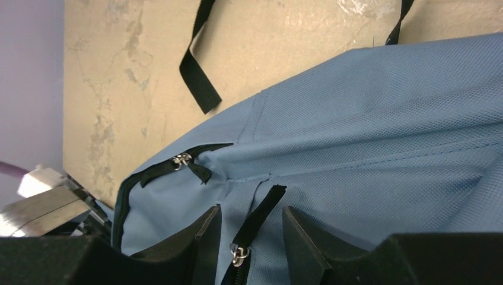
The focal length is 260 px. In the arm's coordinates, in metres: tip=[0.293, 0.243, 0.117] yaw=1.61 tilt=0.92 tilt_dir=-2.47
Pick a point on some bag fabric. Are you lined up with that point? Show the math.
Bag fabric: pixel (372, 133)
Where the gripper would land, going straight down: (265, 204)
Error right in the image ~ 0.059 m
Error up in the image ~ 0.043 m
Image right, in the arm's axes = (cos(yaw), sin(yaw)) = (cos(1.61), sin(1.61)) = (-0.039, 0.999)
Image up, in the arm's axes = (-sin(yaw), cos(yaw)) = (-0.999, -0.039)
Move = error right * image right + error up * image up = 0.059 * (-0.039, 0.999) + 0.043 * (-0.999, -0.039) = (-0.045, 0.057) m
Goal = tip + move = (0.293, 0.243) + (-0.045, 0.057) = (0.248, 0.300) m
Distance to move = sqrt((-0.045)**2 + 0.057**2) = 0.073 m
Lined up (within 0.02 m)? 0.073 >= 0.02, so no
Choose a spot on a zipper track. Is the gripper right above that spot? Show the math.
Zipper track: pixel (168, 164)
Where the gripper would land, going straight down: (265, 204)
Error right in the image ~ -0.111 m
Error up in the image ~ 0.016 m
Image right, in the arm's axes = (cos(yaw), sin(yaw)) = (cos(1.61), sin(1.61)) = (-0.039, 0.999)
Image up, in the arm's axes = (-sin(yaw), cos(yaw)) = (-0.999, -0.039)
Move = error right * image right + error up * image up = -0.111 * (-0.039, 0.999) + 0.016 * (-0.999, -0.039) = (-0.012, -0.112) m
Goal = tip + move = (0.293, 0.243) + (-0.012, -0.112) = (0.281, 0.131) m
Distance to move = sqrt((-0.012)**2 + (-0.112)**2) = 0.113 m
Lined up (within 0.02 m)? 0.113 >= 0.02, so no
